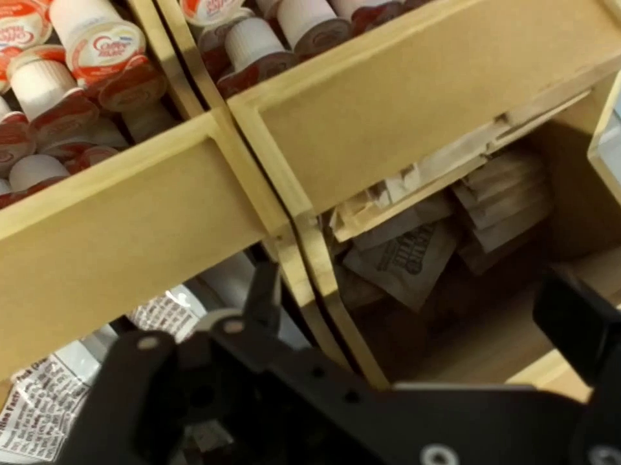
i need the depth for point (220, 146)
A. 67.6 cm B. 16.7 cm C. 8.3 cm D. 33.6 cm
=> B. 16.7 cm
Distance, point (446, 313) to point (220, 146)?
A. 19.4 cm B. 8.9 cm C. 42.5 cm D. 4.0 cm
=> A. 19.4 cm
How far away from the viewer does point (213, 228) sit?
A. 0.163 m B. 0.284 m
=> A. 0.163 m
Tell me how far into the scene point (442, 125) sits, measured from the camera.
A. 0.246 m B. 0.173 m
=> B. 0.173 m
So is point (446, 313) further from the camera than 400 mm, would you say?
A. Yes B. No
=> B. No
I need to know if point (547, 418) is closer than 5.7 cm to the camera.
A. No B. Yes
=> A. No
